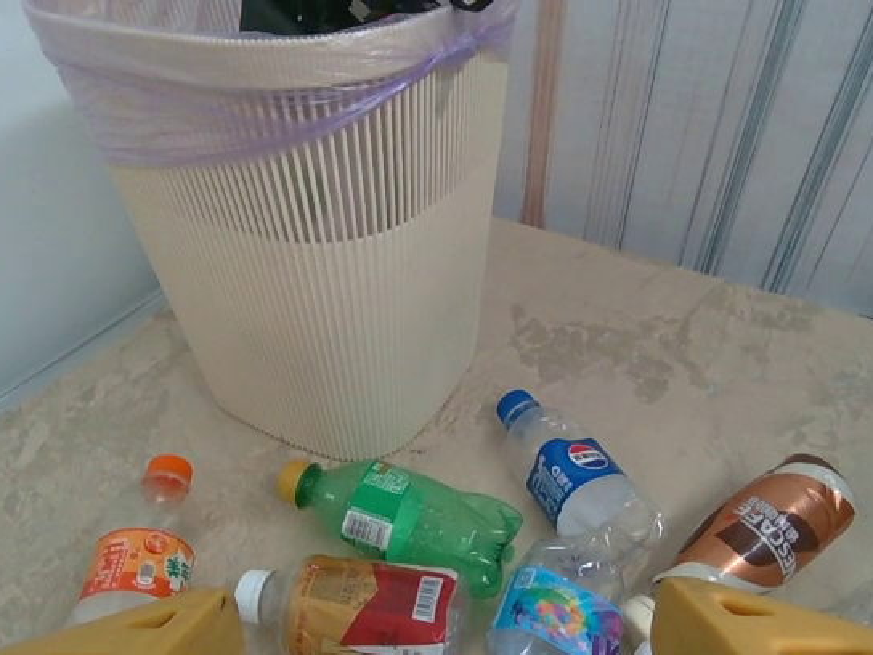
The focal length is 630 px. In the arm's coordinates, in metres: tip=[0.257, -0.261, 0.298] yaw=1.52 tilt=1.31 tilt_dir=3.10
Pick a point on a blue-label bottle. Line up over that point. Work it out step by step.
Blue-label bottle: pixel (580, 484)
Where the gripper would land: below the picture
Gap right in the picture ≈ 0.082 m
Gap up in the picture ≈ 0.208 m
Picture right, in the arm's axes = (cos(yaw), sin(yaw)) = (cos(1.52), sin(1.52)) = (0.051, 0.999)
Picture up, in the arm's axes = (-sin(yaw), cos(yaw)) = (-0.999, 0.051)
Move = gap right * picture right + gap up * picture up = 0.082 * (0.051, 0.999) + 0.208 * (-0.999, 0.051) = (-0.204, 0.093) m
Target = tip + move = (0.257, -0.261) + (-0.204, 0.093) = (0.053, -0.168) m
Distance to move = sqrt((-0.204)^2 + 0.093^2) = 0.224 m
Lined up before the move (within 0.02 m)? 0.224 >= 0.02, so no
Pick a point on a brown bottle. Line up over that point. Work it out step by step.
Brown bottle: pixel (756, 532)
Where the gripper would land: below the picture
Gap right in the picture ≈ 0.179 m
Gap up in the picture ≈ 0.172 m
Picture right, in the arm's axes = (cos(yaw), sin(yaw)) = (cos(1.52), sin(1.52)) = (0.051, 0.999)
Picture up, in the arm's axes = (-sin(yaw), cos(yaw)) = (-0.999, 0.051)
Move = gap right * picture right + gap up * picture up = 0.179 * (0.051, 0.999) + 0.172 * (-0.999, 0.051) = (-0.163, 0.188) m
Target = tip + move = (0.257, -0.261) + (-0.163, 0.188) = (0.094, -0.073) m
Distance to move = sqrt((-0.163)^2 + 0.188^2) = 0.249 m
Lined up before the move (within 0.02 m)? 0.249 >= 0.02, so no
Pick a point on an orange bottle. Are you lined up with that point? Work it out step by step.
Orange bottle: pixel (130, 565)
Where the gripper would land: below the picture
Gap right in the picture ≈ -0.181 m
Gap up in the picture ≈ 0.147 m
Picture right, in the arm's axes = (cos(yaw), sin(yaw)) = (cos(1.52), sin(1.52)) = (0.051, 0.999)
Picture up, in the arm's axes = (-sin(yaw), cos(yaw)) = (-0.999, 0.051)
Move = gap right * picture right + gap up * picture up = -0.181 * (0.051, 0.999) + 0.147 * (-0.999, 0.051) = (-0.156, -0.173) m
Target = tip + move = (0.257, -0.261) + (-0.156, -0.173) = (0.101, -0.434) m
Distance to move = sqrt((-0.156)^2 + (-0.173)^2) = 0.233 m
Lined up (within 0.02 m)? 0.233 >= 0.02, so no
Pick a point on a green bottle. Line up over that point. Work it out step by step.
Green bottle: pixel (413, 517)
Where the gripper would land: below the picture
Gap right in the picture ≈ -0.022 m
Gap up in the picture ≈ 0.182 m
Picture right, in the arm's axes = (cos(yaw), sin(yaw)) = (cos(1.52), sin(1.52)) = (0.051, 0.999)
Picture up, in the arm's axes = (-sin(yaw), cos(yaw)) = (-0.999, 0.051)
Move = gap right * picture right + gap up * picture up = -0.022 * (0.051, 0.999) + 0.182 * (-0.999, 0.051) = (-0.183, -0.013) m
Target = tip + move = (0.257, -0.261) + (-0.183, -0.013) = (0.074, -0.274) m
Distance to move = sqrt((-0.183)^2 + (-0.013)^2) = 0.183 m
Lined up before the move (within 0.02 m)? 0.183 >= 0.02, so no
